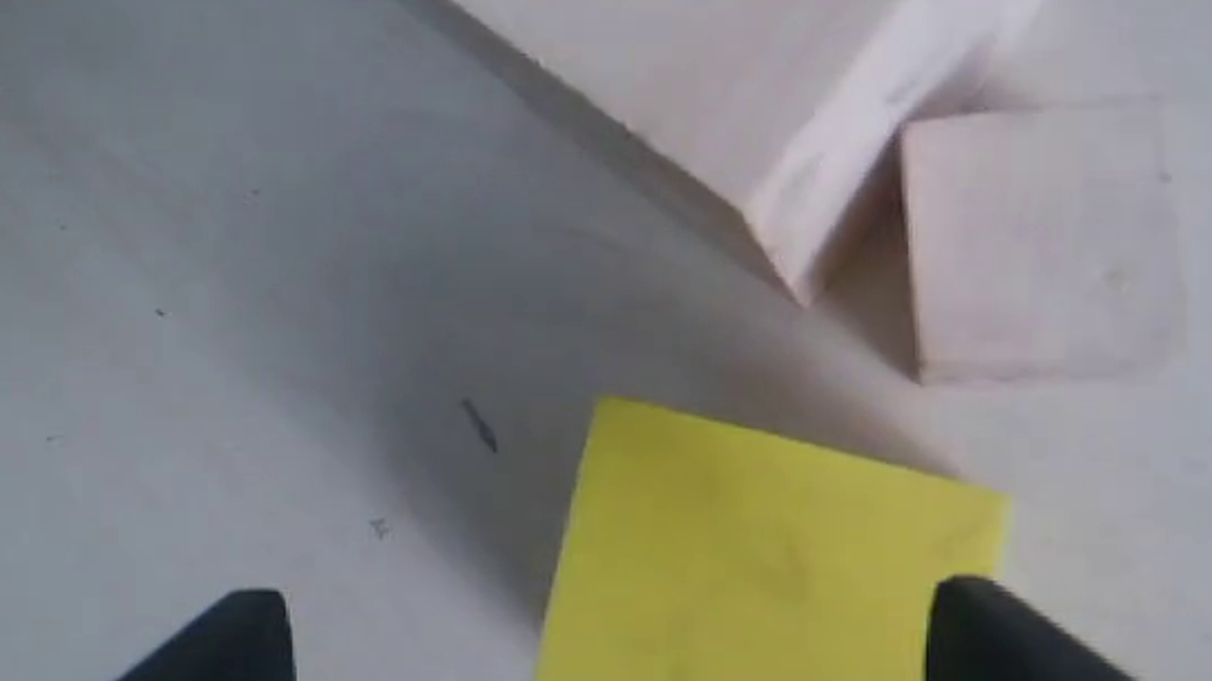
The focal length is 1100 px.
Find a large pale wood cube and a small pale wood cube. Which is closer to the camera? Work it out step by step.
Large pale wood cube: at (757, 16), depth ≈ 14.6 cm
Small pale wood cube: at (1043, 255), depth ≈ 17.1 cm
Compare the depths: 14.6 < 17.1
Closer to the camera: large pale wood cube
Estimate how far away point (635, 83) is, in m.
0.150
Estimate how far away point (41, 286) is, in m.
0.276
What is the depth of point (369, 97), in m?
0.254
